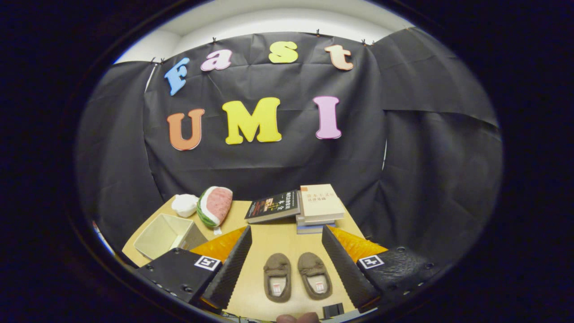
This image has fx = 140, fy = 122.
Does the dark book at (x=273, y=207) appear closer to the camera than the point at (x=175, y=165) in this picture? Write 1 for yes and 0 for no. Answer: 1
i need the depth for the watermelon-slice plush at (x=215, y=205)
(Unit: m) Just the number. Answer: 0.578
Depth-wise, which is further back, the point at (x=222, y=110) or the white soft toy at (x=184, y=204)? Answer: point at (x=222, y=110)
Based on this photo, what's the distance between the point at (x=264, y=189) and the dark book at (x=273, y=207)? (Unit: m) Just the number. Answer: 0.316
